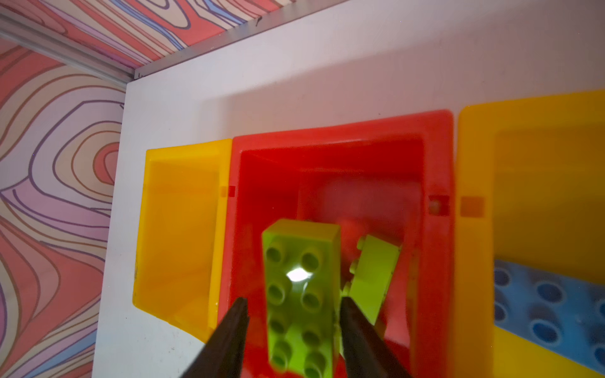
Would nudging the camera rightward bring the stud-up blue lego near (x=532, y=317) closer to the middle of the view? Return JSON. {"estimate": "yes"}
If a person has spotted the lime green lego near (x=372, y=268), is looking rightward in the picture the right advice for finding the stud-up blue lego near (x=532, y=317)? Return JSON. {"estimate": "yes"}
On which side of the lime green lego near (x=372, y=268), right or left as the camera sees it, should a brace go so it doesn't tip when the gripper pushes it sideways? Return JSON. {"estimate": "right"}
